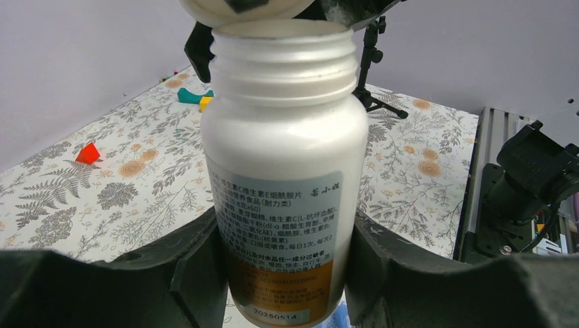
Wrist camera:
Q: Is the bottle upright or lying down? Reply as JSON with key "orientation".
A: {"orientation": "upright"}
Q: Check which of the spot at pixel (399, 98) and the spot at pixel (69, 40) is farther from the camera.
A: The spot at pixel (399, 98).
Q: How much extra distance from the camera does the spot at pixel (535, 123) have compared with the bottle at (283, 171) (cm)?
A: Approx. 28.8 centimeters.
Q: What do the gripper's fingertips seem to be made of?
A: They seem to be made of black rubber or plastic.
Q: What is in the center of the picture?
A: It is a white plastic bottle with a printed label.
